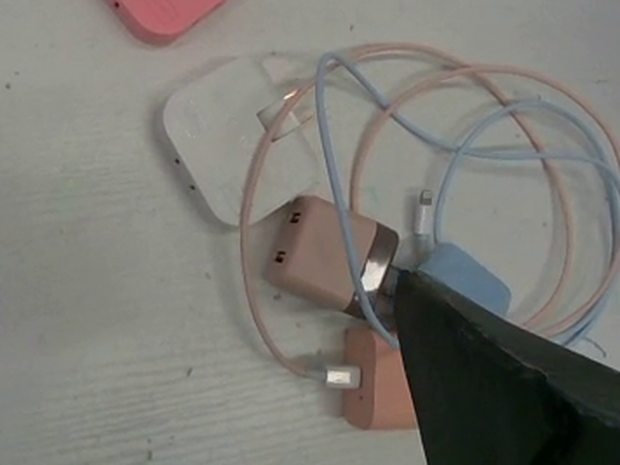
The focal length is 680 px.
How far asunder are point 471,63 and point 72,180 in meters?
0.211

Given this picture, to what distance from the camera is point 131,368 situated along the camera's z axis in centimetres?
27.5

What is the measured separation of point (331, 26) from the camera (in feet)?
1.054

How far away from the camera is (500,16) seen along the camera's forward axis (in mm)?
365

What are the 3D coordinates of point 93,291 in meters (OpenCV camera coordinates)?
(-0.087, 0.024, 0.269)

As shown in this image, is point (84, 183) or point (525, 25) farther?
point (525, 25)

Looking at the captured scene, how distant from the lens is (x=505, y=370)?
0.318ft

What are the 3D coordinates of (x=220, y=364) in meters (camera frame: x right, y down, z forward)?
(-0.038, 0.056, 0.291)

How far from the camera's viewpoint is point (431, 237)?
1.099 feet

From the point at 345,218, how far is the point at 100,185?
103mm

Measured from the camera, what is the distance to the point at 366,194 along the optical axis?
32.5 cm

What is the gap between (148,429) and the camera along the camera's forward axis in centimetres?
27.7

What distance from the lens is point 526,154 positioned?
0.363 metres

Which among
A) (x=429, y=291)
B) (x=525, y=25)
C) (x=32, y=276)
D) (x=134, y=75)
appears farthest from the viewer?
(x=525, y=25)

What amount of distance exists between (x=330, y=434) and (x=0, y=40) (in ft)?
0.719

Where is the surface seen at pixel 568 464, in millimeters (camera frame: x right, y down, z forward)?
(29, 26, 82)

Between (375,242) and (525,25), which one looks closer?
(375,242)

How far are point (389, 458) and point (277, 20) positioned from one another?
0.681 feet

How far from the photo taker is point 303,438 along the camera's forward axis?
1.005ft

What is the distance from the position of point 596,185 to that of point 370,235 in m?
0.163

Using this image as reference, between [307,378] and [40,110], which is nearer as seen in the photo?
[40,110]

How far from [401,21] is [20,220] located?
205 millimetres

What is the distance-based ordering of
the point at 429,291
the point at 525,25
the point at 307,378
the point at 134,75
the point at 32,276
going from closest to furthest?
the point at 429,291, the point at 32,276, the point at 134,75, the point at 307,378, the point at 525,25
